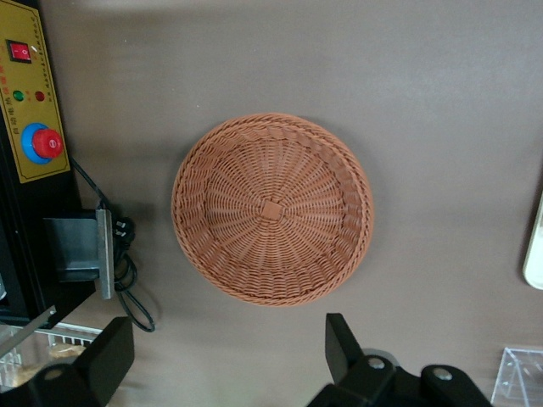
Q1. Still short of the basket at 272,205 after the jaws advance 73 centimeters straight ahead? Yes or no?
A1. no

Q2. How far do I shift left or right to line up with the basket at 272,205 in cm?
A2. right: 1.2 centimeters

